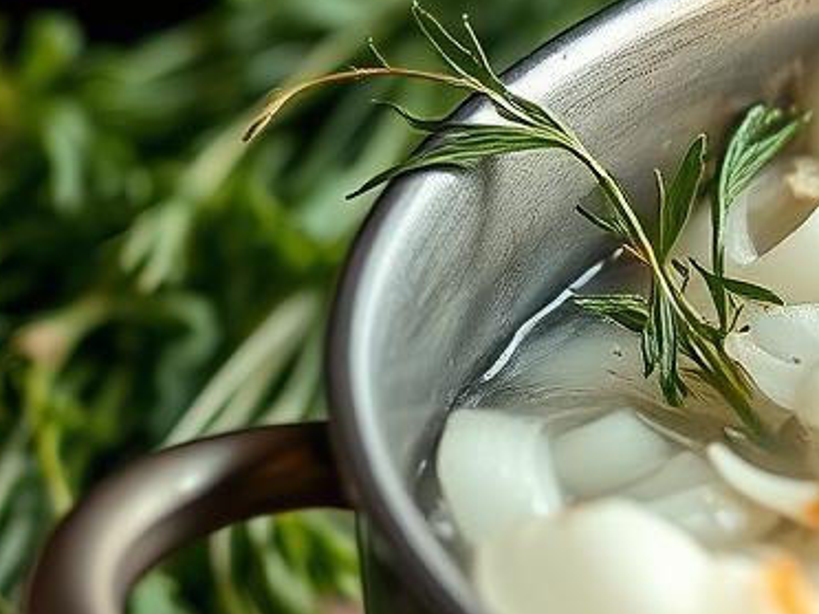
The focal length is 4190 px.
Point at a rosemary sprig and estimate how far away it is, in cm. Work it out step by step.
Position in the image: (635, 238)
Edges: (373, 49), (776, 300)
Apparent size = √((776 − 373)² + (300 − 49)²) = 475 px
Physical size ≈ 7.1 cm
Depth = focal length × physical size ÷ apparent size = 4190 × 7.1 ÷ 475 = 62.6 cm
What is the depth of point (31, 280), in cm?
80.7
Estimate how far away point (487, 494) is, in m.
0.605
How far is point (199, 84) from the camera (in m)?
0.868
